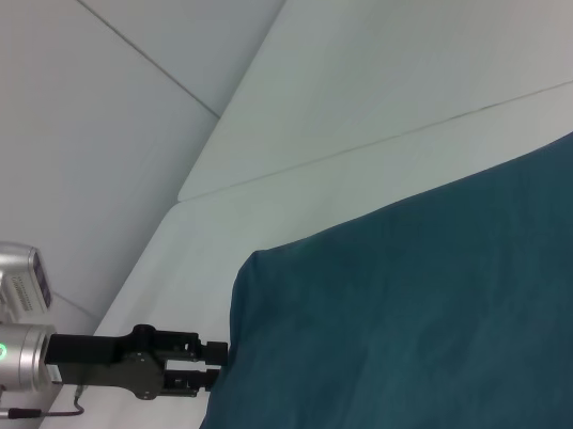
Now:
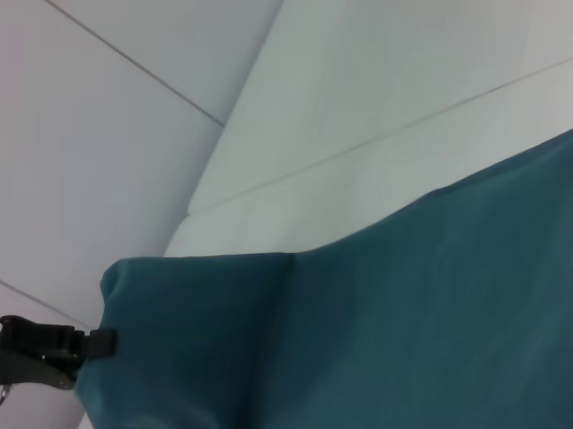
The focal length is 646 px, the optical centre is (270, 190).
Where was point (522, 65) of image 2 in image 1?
[511, 88]
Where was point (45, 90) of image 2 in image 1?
[46, 69]
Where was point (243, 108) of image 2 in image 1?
[239, 102]
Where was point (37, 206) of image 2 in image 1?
[31, 183]
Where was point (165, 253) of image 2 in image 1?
[152, 237]
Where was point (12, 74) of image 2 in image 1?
[15, 51]
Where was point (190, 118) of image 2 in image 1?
[187, 108]
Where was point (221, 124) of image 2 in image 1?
[217, 116]
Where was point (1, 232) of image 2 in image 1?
out of view
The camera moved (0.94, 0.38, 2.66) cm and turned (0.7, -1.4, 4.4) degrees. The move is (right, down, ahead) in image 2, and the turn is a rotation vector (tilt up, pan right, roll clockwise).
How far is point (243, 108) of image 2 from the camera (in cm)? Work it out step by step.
Match in image 1: (239, 102)
Lens distortion: small
Without the rotation = (239, 102) rotated by (-0.7, 1.4, -4.4) degrees = (248, 112)
Disparity in x = 248 − 243 = 5 px, too small to triangulate
Depth by eye ≈ 111.3 cm
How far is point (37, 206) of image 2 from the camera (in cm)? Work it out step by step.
Match in image 1: (31, 183)
Lens distortion: small
Without the rotation = (31, 183) rotated by (-0.7, 1.4, -4.4) degrees = (49, 209)
Disparity in x = 49 − 37 = 12 px
Pixels from centre = 49 − 270 = -221 px
Depth = (focal length × move right − pixels from centre × move ahead) ÷ disparity = (646 × 0.94 − (-221) × 2.66) ÷ 12 = (607.24 − (-587.86)) ÷ 12 = 1195.1 ÷ 12 = 99.6 cm
